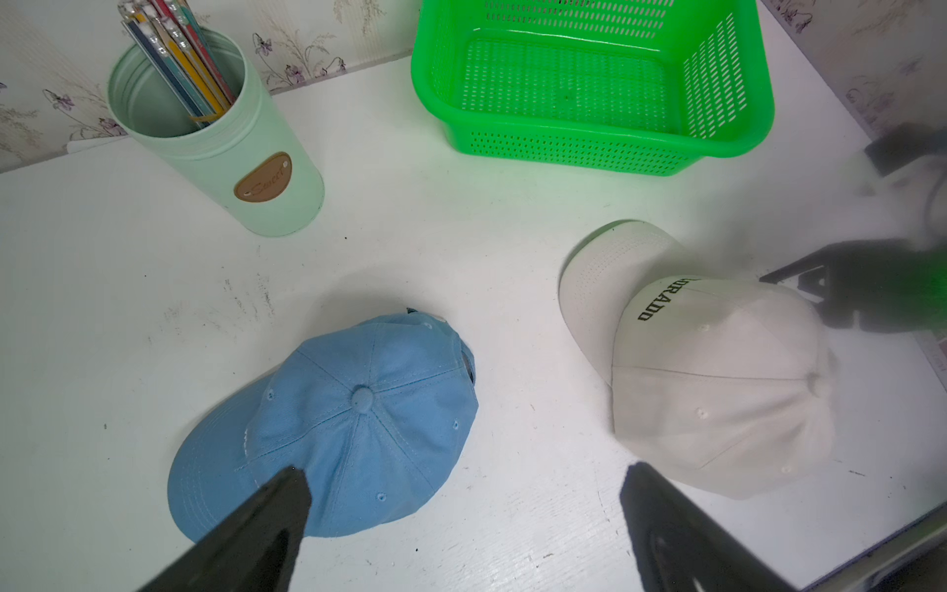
Input: Based on this wrist cam shot, is the blue cap at [358, 425] left of where the TCP is now? (yes/no)
Output: Yes.
Input: How far are the gripper fingertips from the white cap at [716, 379]? Measure in centimeters. No need to be exact. Don't use digits.
Output: Twenty-five centimetres.
Input: Is the blue cap at [358, 425] beyond where the jaws end up after a 20 centimetres advance along their pointing direction? (yes/no)
Output: No.
